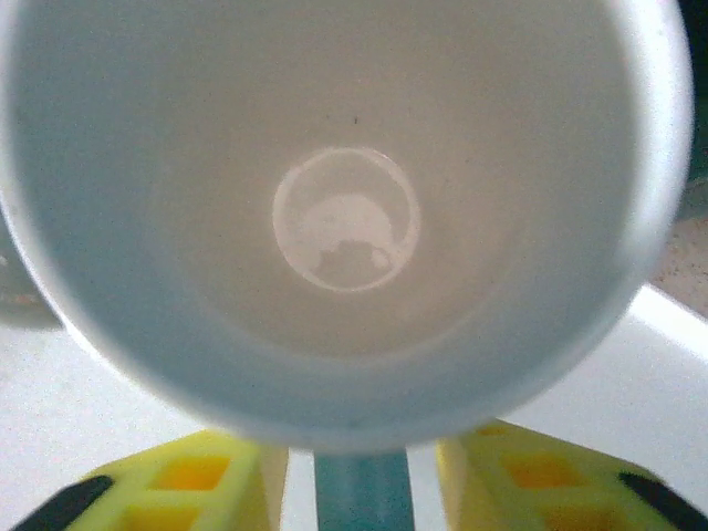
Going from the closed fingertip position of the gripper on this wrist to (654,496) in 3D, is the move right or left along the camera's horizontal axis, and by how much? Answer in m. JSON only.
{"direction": "right", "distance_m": 0.039}

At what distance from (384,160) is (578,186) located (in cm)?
8.6

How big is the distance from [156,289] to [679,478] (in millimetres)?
182

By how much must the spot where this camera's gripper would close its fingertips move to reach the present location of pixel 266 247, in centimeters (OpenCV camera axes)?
(-2.9, -4.1, 3.8)

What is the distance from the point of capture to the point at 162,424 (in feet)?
0.488

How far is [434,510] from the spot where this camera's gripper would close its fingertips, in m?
0.079

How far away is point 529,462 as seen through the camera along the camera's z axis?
7.0cm

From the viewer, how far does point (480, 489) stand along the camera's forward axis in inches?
2.51

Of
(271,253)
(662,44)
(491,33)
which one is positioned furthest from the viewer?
(271,253)

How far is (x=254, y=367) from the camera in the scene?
6.1 cm

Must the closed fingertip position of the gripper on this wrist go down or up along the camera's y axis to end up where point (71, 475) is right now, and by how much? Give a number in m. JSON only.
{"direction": "down", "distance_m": 0.036}

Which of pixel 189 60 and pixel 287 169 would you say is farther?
pixel 287 169

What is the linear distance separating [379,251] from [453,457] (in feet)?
0.248

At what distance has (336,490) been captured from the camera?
7.6cm

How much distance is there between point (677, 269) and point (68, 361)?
221mm

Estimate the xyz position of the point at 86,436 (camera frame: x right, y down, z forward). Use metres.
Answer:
(-0.093, 0.058, 0.148)

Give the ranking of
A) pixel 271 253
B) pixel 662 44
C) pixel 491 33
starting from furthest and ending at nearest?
pixel 271 253 → pixel 491 33 → pixel 662 44

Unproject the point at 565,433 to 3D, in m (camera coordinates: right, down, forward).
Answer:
(0.074, 0.057, 0.151)

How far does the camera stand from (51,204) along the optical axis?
0.173 feet

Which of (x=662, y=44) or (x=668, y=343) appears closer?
(x=662, y=44)

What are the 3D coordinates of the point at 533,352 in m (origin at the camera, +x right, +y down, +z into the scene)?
(0.021, 0.010, 0.050)

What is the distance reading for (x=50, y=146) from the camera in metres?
0.054

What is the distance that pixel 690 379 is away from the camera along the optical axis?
0.152 metres

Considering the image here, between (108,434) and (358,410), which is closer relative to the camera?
(358,410)

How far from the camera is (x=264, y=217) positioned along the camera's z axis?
0.441ft

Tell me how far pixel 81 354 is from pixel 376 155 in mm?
122

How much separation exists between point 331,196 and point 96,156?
0.282 feet
